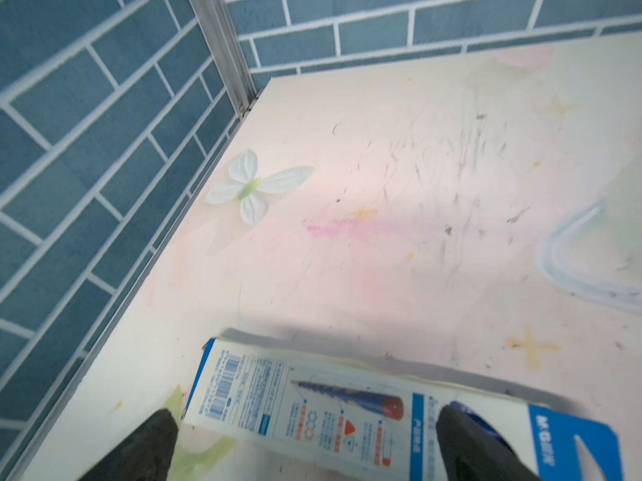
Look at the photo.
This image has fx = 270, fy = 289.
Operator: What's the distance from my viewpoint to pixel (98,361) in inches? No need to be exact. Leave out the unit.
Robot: 8
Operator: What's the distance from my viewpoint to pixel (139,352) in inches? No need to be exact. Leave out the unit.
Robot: 8
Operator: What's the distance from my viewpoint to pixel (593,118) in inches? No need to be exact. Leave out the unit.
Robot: 10
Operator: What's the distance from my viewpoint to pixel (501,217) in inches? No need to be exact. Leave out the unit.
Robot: 8
